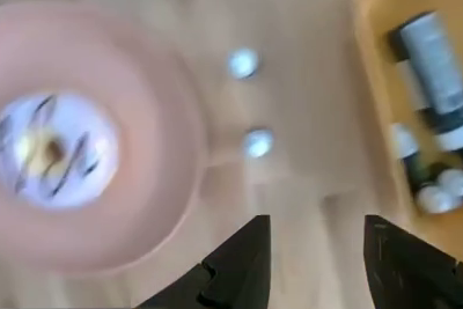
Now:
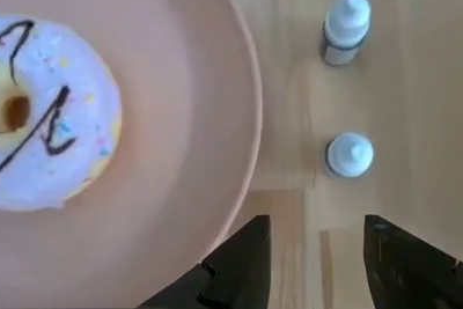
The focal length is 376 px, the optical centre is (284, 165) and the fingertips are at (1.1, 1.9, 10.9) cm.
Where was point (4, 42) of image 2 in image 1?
[41, 112]
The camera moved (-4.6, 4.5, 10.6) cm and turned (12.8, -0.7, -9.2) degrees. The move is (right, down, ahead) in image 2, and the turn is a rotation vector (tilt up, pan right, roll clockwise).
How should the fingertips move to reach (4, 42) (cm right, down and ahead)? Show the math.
Same point in image 1: (41, 112)
Lens distortion: small
Without the rotation = (41, 112) rotated by (-12.8, 0.7, 9.2) degrees = (56, 159)
Disparity in y = 159 − 42 = 117 px
Pixels from centre = 159 − 165 = -6 px
Depth = (focal length × move down − pixels from centre × move ahead) / disparity = (376 × 4.5 − (-6) × 10.6) / 117 = (1692 − (-63.6)) / 117 = 1755.6 / 117 = 15.0 cm
Right of the camera ≈ -11.3 cm
Down from the camera ≈ -5.0 cm
Offset = (right, down, depth) − fingertips = (-11.3, -5.0, 15.0) − (1.1, 1.9, 10.9) = (-12.4, -6.9, 4.1) cm
Between the fingers? no
